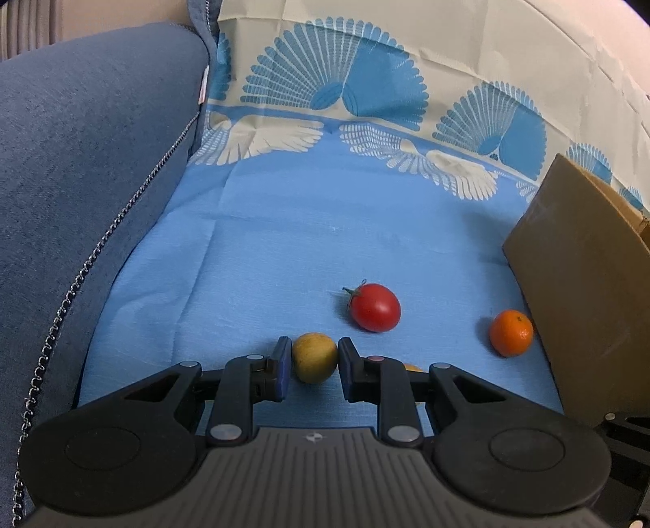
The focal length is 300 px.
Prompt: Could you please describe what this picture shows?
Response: A black gripper reaches over a blue cloth with a cream and blue fan pattern, where a few small round fruits lie between a blue-grey upholstered armrest and a cardboard box.

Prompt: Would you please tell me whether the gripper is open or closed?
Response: Partly open

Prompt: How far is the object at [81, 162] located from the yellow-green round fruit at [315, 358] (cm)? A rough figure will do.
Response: Looks like 17 cm.

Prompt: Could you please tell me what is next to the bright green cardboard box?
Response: The cardboard box is actually brown, and a small orange fruit lies next to it.

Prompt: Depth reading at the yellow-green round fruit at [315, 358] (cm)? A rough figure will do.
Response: It's 14 cm away.

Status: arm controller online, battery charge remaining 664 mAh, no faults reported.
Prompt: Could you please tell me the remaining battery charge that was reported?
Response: 664 mAh

